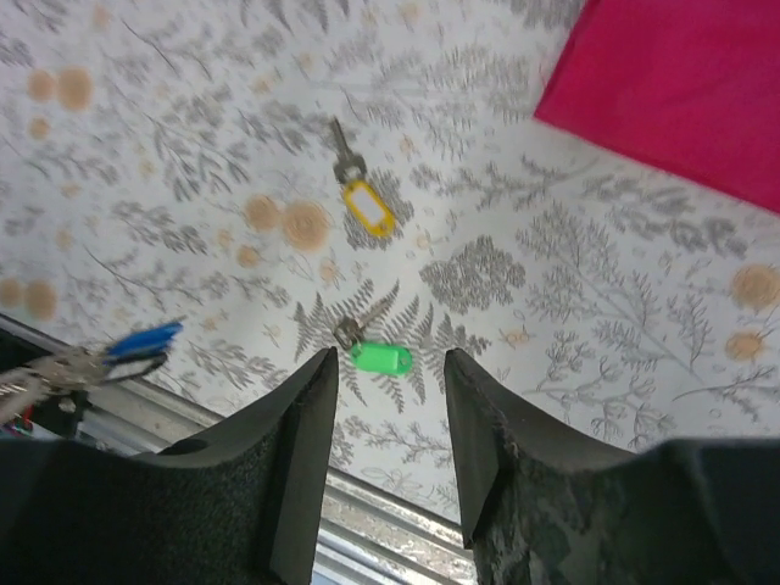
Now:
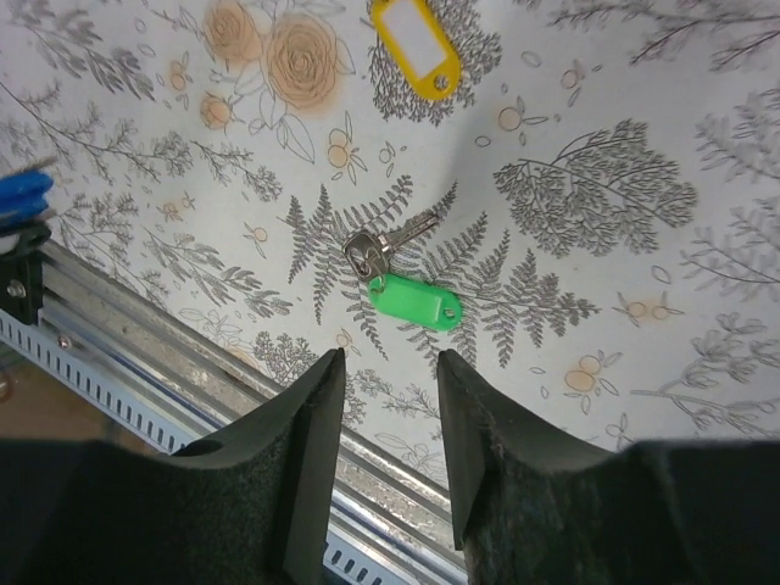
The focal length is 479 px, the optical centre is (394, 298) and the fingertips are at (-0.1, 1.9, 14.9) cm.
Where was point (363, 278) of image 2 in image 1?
[346, 348]
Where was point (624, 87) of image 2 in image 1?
[476, 221]
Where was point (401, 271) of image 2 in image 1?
[371, 339]
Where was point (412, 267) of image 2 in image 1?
[377, 335]
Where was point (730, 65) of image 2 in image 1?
[521, 206]
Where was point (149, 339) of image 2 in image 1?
[177, 430]
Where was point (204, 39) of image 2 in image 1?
[243, 217]
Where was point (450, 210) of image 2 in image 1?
[397, 296]
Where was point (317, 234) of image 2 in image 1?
[314, 324]
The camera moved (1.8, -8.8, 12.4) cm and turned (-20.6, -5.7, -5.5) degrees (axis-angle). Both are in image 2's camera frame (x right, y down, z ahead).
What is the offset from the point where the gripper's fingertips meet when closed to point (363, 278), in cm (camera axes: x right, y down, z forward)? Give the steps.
In image 1: (346, 348)
Lens distortion: small
With the camera's turn undone = (346, 348) rotated by (20.6, 5.7, 5.5) degrees = (397, 170)
Parallax in y = 170 - 278 = -108 px
Pixels from centre = 170 - 298 = -128 px
Depth = (focal length · move down - pixels from centre · move ahead) / parallax = (479 · (-8.8) - (-128) · 12.4) / (-108) = (-4215.2 - (-1587.2)) / (-108) = -2628 / (-108) = 24.3 cm
Right of the camera = (x - centre x) · depth / focal length = (363 - 394) · 24.3 / 479 = -1.6 cm
Down from the camera = (y - centre y) · depth / focal length = (278 - 298) · 24.3 / 479 = -1.0 cm
Offset = (right, down, depth) - fingertips = (-1.6, -1.0, 24.3) - (-0.1, 1.9, 14.9) = (-1.5, -2.9, 9.4) cm
Would closing now pinch that exact spot? no
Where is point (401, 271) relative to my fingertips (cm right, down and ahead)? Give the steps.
In image 1: (371, 339)
Lens distortion: small
With the camera's turn undone = (371, 339) rotated by (20.6, 5.7, 5.5) degrees = (424, 163)
Parallax in y = 163 - 271 = -108 px
Pixels from centre = 163 - 298 = -135 px
Depth = (focal length · move down - pixels from centre · move ahead) / parallax = (479 · (-8.8) - (-135) · 12.4) / (-108) = (-4215.2 - (-1674)) / (-108) = -2541.2 / (-108) = 23.5 cm
Right of the camera = (x - centre x) · depth / focal length = (401 - 394) · 23.5 / 479 = 0.3 cm
Down from the camera = (y - centre y) · depth / focal length = (271 - 298) · 23.5 / 479 = -1.3 cm
Offset = (right, down, depth) - fingertips = (0.3, -1.3, 23.5) - (-0.1, 1.9, 14.9) = (0.4, -3.2, 8.6) cm
Would closing now pinch that exact spot? no
